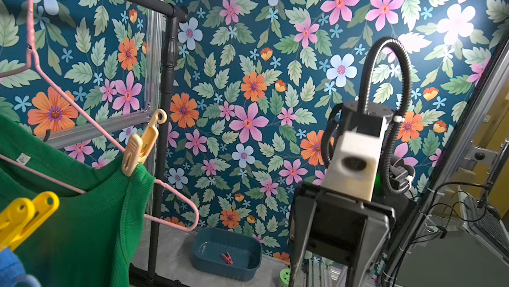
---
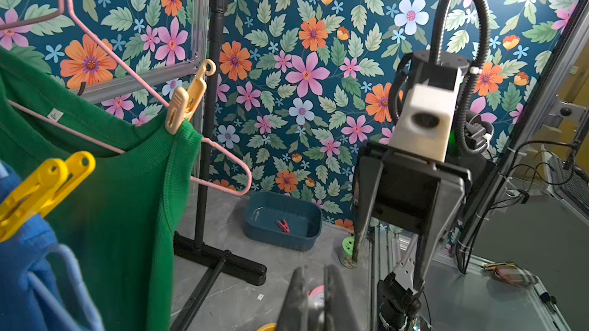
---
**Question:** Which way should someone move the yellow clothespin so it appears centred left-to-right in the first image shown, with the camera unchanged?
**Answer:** right

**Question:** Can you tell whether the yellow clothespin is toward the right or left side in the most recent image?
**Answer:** left

